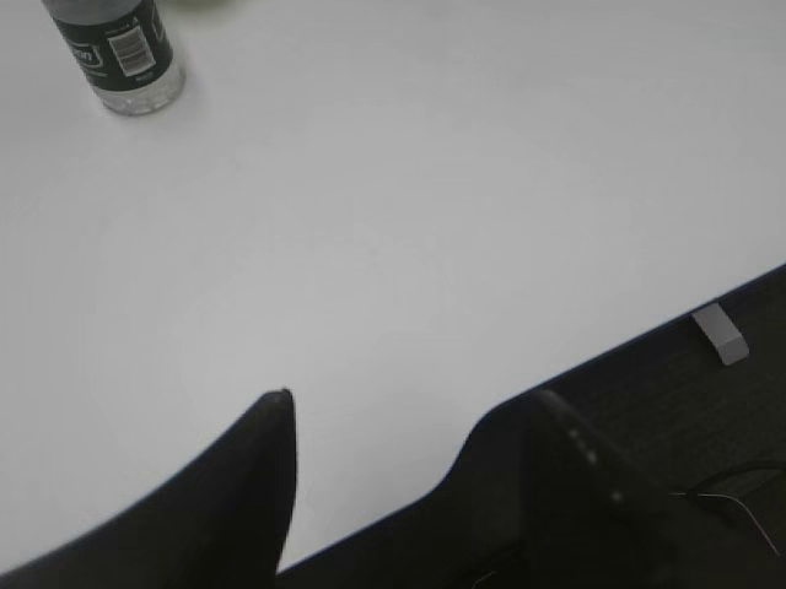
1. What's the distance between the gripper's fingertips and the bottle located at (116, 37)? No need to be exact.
0.33 m.
